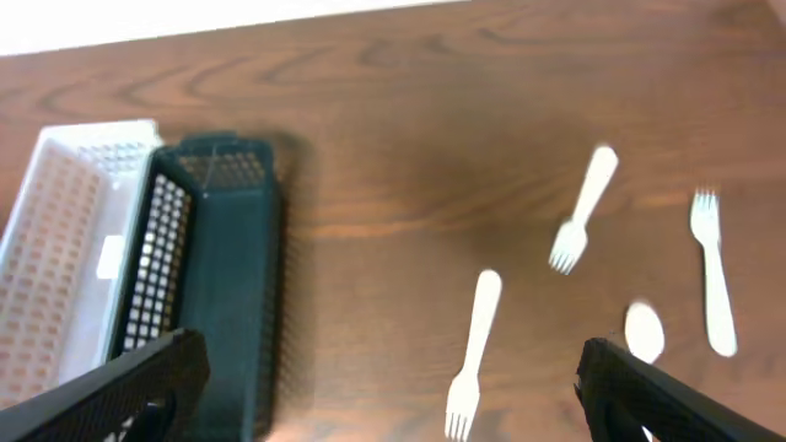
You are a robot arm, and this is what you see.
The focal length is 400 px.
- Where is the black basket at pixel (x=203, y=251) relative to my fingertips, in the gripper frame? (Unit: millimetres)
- 207 mm to the left; 142 mm down; 310 mm forward
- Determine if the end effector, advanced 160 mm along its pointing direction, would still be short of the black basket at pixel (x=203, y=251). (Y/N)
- Y
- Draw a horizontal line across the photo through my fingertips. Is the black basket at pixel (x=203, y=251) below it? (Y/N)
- N
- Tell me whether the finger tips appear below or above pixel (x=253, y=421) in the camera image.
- above
